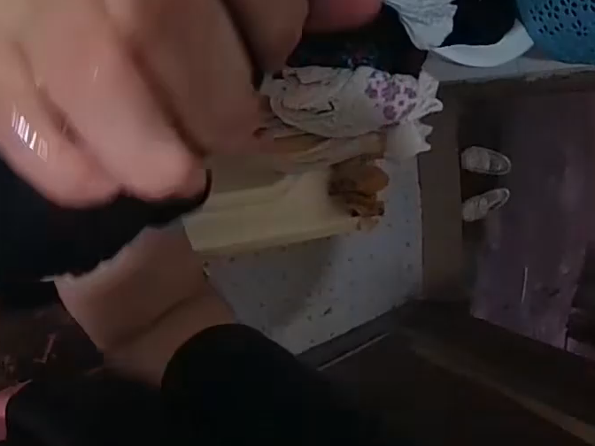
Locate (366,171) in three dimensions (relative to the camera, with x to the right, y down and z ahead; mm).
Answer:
(81, -57, 625)

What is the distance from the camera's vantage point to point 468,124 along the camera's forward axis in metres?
1.688

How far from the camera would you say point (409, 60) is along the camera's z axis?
701mm

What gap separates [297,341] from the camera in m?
1.494

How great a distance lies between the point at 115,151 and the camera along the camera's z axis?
110 millimetres

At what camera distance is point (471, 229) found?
1.796 meters

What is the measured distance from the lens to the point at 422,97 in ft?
1.977

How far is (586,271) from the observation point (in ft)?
7.007

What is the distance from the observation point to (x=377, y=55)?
0.632 meters

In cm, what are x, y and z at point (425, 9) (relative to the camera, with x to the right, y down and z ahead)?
(15.4, -23.0, 56.8)

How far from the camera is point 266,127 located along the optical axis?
56.9 cm
